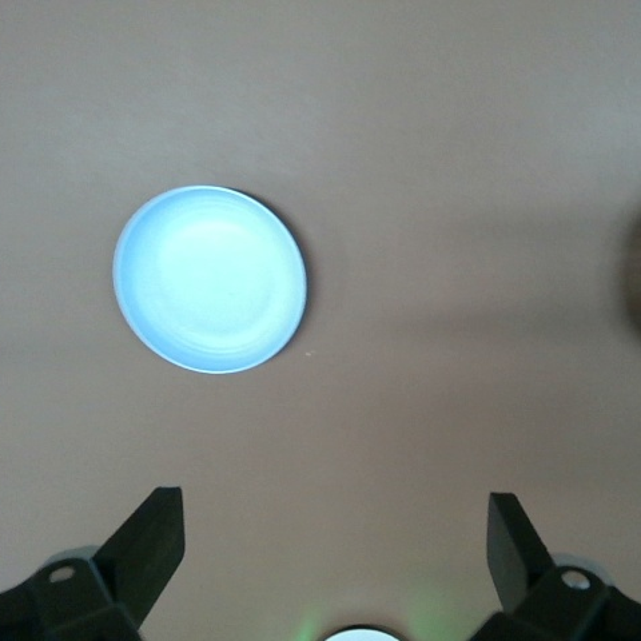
Along the approach direction, how far is the blue plate at (210, 278) past the fingertips?
1: 402 millimetres
2: 209 millimetres
-> 1
Lateral offset, tool tip to the blue plate at (210, 278)?
1: left 161 millimetres
2: right 161 millimetres
-> 1
Along the gripper's own up/down axis, how far is the blue plate at (210, 278) from the gripper's pointing line?
1: down 79 millimetres
2: up 79 millimetres
-> 2
